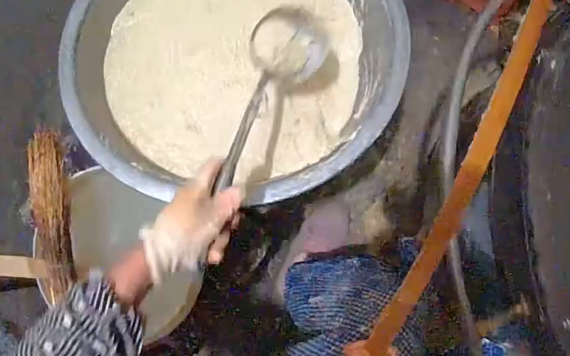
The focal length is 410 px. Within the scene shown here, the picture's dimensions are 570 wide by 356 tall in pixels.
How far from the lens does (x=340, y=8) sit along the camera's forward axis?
70.5 centimetres

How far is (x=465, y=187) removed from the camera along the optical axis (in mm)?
332

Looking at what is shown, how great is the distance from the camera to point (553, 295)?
391mm

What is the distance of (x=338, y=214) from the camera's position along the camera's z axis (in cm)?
91.3

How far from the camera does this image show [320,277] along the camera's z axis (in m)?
0.590

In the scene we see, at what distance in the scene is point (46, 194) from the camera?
0.502 m

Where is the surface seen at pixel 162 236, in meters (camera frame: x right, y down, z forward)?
(-0.116, 0.055, 0.377)

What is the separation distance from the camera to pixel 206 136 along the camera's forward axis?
65.3 centimetres

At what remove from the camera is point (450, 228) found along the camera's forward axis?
1.105ft

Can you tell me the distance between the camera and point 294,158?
0.642m
